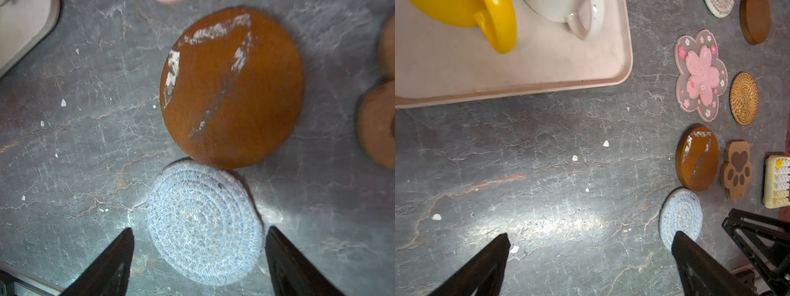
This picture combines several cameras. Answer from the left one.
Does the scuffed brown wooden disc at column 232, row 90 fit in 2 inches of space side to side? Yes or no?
No.
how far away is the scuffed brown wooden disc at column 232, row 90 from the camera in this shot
5.1 inches.
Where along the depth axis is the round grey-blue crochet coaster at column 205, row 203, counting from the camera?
6.2 inches.
